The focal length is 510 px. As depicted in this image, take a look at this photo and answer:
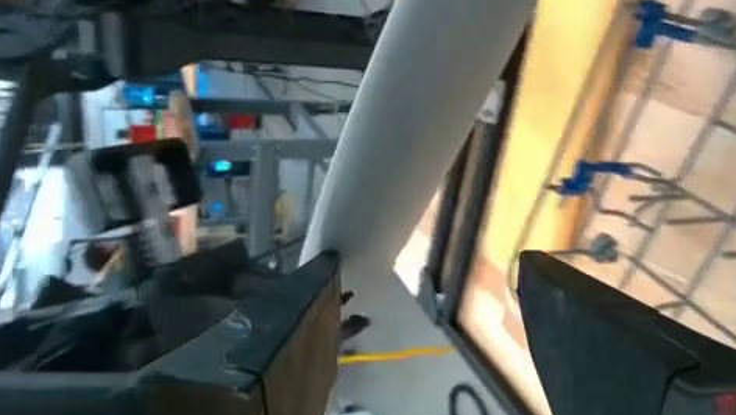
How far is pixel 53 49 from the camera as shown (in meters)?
0.363

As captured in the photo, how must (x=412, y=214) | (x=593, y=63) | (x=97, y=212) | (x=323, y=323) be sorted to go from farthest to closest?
1. (x=593, y=63)
2. (x=97, y=212)
3. (x=412, y=214)
4. (x=323, y=323)

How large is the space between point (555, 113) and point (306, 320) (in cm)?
45.2

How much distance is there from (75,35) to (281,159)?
1.895m

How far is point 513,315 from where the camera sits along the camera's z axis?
0.580 metres

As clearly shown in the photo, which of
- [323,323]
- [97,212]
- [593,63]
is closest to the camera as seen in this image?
[323,323]

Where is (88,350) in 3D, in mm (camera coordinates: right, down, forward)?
(-113, 58, 212)

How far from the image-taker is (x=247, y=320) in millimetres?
74

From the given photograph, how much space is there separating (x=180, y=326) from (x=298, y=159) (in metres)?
2.186

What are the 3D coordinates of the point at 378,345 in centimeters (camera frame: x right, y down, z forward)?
(6.0, 77.0, 286.2)

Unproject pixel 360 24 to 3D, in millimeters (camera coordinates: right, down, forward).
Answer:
(-6, -176, 480)

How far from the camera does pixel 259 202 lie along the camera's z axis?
226.2 centimetres

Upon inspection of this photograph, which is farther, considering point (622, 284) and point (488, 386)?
point (488, 386)

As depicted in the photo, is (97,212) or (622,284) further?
(622,284)

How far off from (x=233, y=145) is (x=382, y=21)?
5.895 feet

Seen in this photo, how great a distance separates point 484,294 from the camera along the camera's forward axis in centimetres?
62.9

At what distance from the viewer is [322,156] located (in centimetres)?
238.2

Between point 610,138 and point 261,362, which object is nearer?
point 261,362

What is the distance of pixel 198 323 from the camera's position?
0.207m

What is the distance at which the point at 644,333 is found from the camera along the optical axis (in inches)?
2.63

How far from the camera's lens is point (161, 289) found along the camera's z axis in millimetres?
204

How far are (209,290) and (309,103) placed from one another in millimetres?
2776
